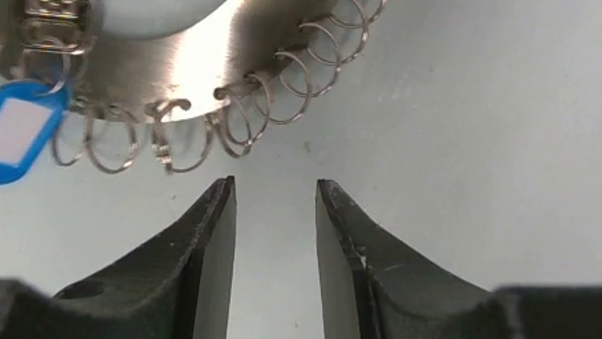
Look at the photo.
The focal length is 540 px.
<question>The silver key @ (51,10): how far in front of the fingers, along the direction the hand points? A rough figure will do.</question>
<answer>2 in</answer>
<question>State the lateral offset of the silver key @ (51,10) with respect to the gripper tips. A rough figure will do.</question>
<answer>left by 3 in</answer>
